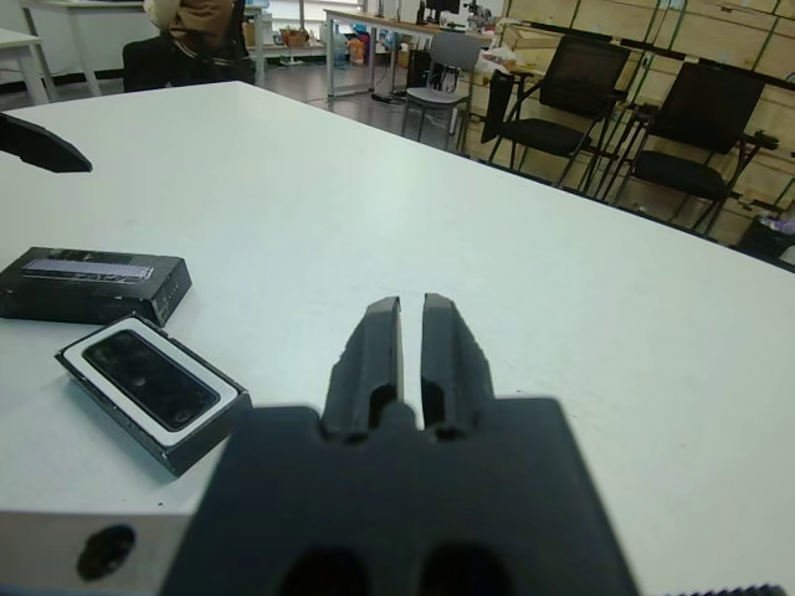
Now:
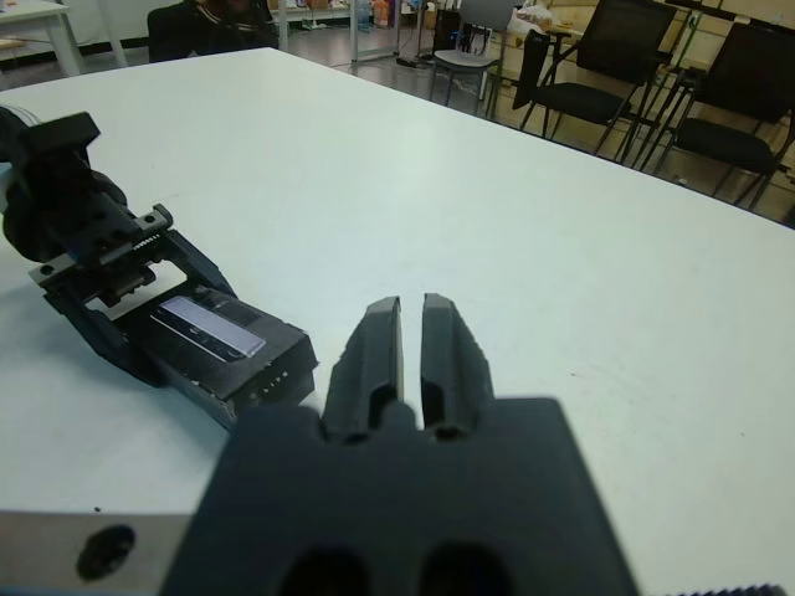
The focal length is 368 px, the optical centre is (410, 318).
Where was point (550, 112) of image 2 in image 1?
[517, 145]
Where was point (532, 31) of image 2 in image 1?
[497, 71]
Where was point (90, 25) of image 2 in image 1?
[64, 56]
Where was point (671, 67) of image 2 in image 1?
[627, 104]
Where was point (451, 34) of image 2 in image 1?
[423, 72]
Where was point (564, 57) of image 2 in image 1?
[528, 95]
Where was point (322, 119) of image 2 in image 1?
[294, 149]
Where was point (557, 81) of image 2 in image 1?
[521, 117]
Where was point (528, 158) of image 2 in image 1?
[492, 187]
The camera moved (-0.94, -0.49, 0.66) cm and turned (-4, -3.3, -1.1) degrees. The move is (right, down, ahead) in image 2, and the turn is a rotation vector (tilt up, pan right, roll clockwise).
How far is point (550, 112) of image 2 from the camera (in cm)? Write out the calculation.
Match in image 1: (517, 145)
Lens distortion: small
With the camera's turn undone = (517, 145) rotated by (4, 3.3, 1.1) degrees = (549, 111)
Parallax in x = 549 − 550 = -1 px, too small to triangulate
Estimated depth ≈ 242.2 cm
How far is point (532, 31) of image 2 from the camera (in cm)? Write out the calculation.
Match in image 1: (497, 71)
Lens distortion: small
With the camera's turn undone = (497, 71) rotated by (4, 3.3, 1.1) degrees = (530, 29)
Parallax in x = 530 − 532 = -2 px, too small to triangulate
Estimated depth ≈ 195.6 cm
